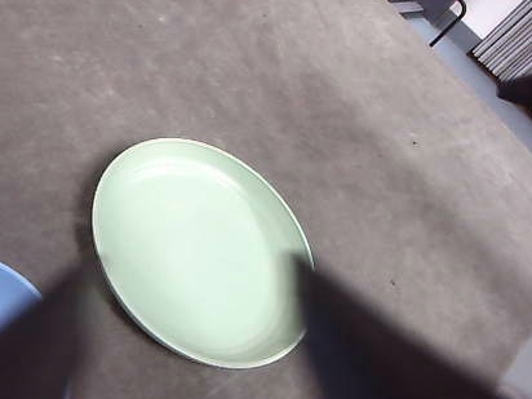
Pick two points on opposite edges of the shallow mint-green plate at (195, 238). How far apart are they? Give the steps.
Physical size ≈ 19.6 cm
Opposite edges: (112, 162), (294, 345)
Size in pixels = √((294 - 112)² + (345 - 162)²) = 258 px
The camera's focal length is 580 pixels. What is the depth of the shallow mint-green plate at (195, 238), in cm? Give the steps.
Distance from the camera = focal length × physical size / size in pixels = 580 × 19.6 / 258 = 44.1 cm
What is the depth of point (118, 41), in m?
0.613
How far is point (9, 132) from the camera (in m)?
0.468
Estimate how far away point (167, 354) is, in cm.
41.0
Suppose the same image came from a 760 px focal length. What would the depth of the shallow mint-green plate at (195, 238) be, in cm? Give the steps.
Distance from the camera = focal length × physical size / size in pixels = 760 × 19.6 / 258 = 57.7 cm
